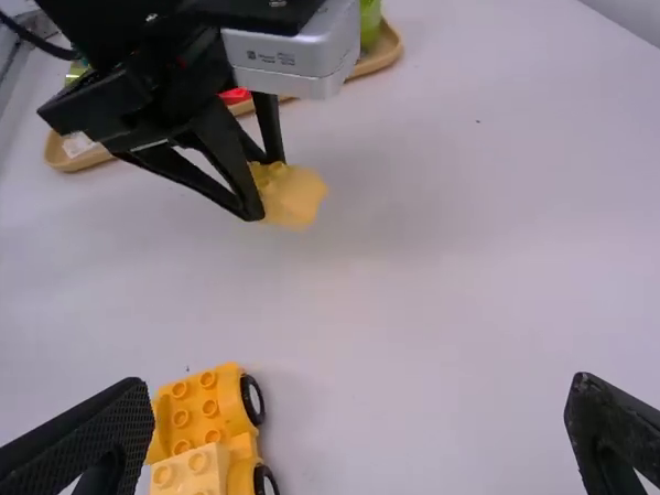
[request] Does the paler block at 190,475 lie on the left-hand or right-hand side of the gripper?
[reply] Left.
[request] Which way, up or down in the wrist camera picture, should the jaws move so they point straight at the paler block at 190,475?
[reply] Down.
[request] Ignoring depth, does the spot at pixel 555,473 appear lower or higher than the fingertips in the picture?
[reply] Lower.
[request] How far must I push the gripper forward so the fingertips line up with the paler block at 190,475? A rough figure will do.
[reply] 5 cm.
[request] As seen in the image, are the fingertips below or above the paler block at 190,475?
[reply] Above.
